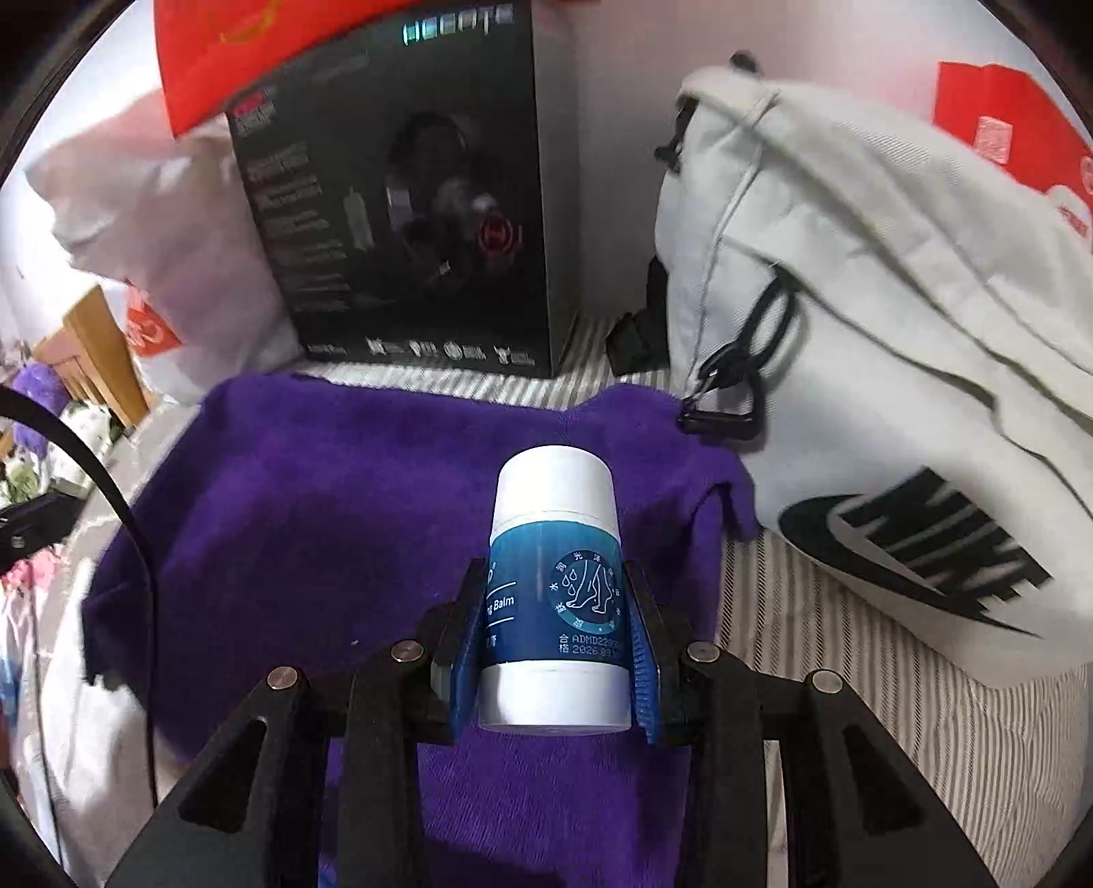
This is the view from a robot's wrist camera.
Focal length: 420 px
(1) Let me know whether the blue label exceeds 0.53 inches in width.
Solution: yes
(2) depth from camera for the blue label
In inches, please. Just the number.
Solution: 3.5
